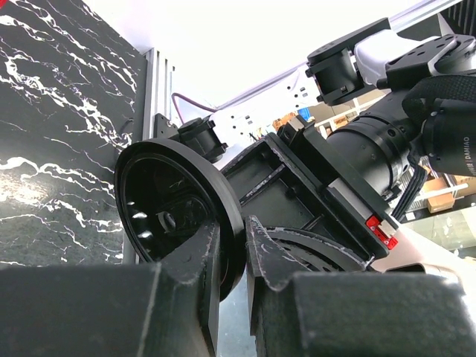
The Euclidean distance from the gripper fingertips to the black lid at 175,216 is 1.7 in.
